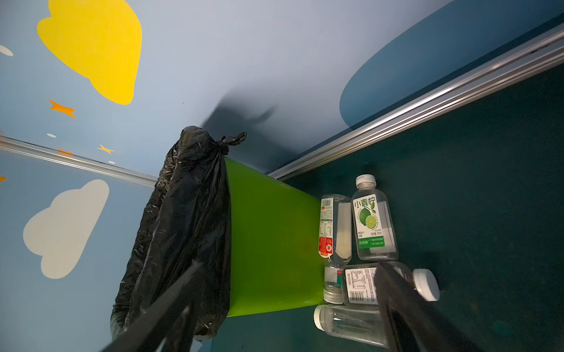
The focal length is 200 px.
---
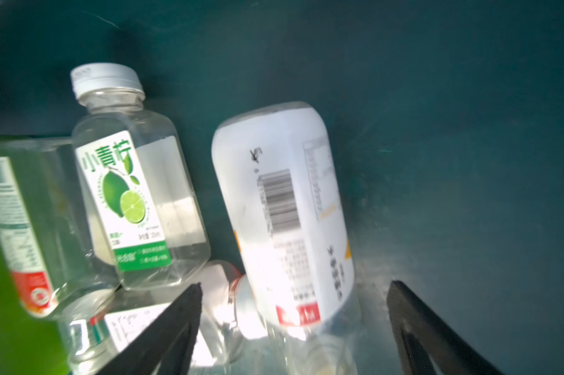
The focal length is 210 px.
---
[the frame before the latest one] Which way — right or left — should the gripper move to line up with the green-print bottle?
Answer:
Right
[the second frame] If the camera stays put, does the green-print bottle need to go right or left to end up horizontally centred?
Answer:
Right
